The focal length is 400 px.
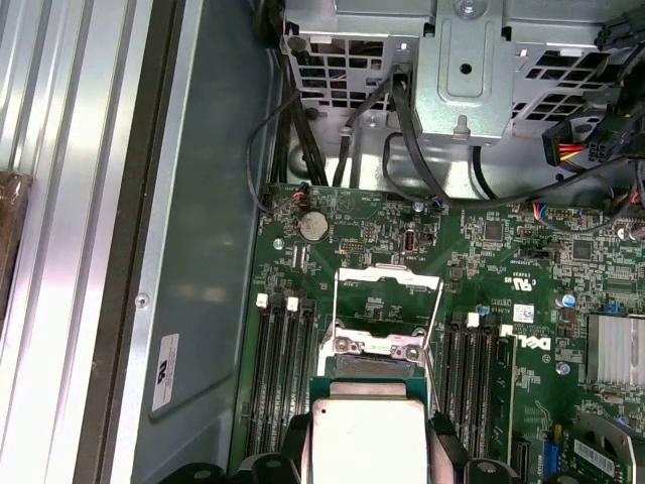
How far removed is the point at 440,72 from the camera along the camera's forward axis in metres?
0.200

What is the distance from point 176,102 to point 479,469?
15.4cm

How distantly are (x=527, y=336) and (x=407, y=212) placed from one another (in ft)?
0.377

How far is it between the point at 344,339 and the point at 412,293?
0.185 ft

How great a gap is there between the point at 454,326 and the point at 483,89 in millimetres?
146

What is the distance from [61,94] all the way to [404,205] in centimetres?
29.1

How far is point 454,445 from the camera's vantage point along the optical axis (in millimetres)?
130

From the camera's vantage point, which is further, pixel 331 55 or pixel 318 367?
pixel 318 367

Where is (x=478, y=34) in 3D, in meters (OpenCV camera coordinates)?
(0.080, -0.109, 0.201)

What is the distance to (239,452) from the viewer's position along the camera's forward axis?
265 mm

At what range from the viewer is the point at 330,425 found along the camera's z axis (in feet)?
0.489

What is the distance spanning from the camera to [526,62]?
0.705ft

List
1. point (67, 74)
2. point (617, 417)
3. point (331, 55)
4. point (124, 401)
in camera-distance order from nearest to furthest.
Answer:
point (124, 401)
point (331, 55)
point (617, 417)
point (67, 74)

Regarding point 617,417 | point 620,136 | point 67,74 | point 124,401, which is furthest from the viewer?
point 67,74

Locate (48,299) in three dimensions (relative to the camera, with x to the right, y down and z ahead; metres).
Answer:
(-0.214, 0.041, 0.311)

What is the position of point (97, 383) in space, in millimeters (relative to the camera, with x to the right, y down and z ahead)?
(-73, 44, 130)

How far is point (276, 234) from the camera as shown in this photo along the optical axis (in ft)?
0.919

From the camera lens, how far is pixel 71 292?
0.312 metres

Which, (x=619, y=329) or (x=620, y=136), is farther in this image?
(x=619, y=329)

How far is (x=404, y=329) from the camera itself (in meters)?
0.269

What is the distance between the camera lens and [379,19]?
0.683ft

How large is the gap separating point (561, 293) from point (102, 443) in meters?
0.272
